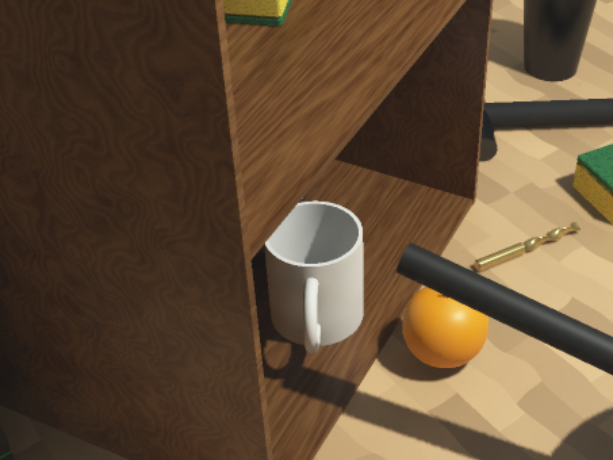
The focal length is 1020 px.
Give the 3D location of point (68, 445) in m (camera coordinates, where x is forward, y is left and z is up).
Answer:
(0.724, 0.165, -0.150)

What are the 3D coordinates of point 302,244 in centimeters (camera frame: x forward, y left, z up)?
(79.9, 0.3, -1.1)

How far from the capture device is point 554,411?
72.4 centimetres

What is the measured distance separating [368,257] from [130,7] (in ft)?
1.43

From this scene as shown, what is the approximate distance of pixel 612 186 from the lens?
85.7 centimetres

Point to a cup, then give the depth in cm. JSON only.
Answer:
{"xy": [558, 11], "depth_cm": 98.3}

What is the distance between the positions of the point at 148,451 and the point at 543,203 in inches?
16.37

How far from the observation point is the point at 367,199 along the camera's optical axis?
90.5 cm

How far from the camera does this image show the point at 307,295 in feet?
2.35

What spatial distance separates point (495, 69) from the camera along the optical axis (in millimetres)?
1067

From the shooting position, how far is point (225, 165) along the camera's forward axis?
1.573 ft

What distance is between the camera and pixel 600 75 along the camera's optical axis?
105.2 centimetres

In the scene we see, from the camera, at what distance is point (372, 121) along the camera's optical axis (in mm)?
900

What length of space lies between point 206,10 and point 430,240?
469 millimetres
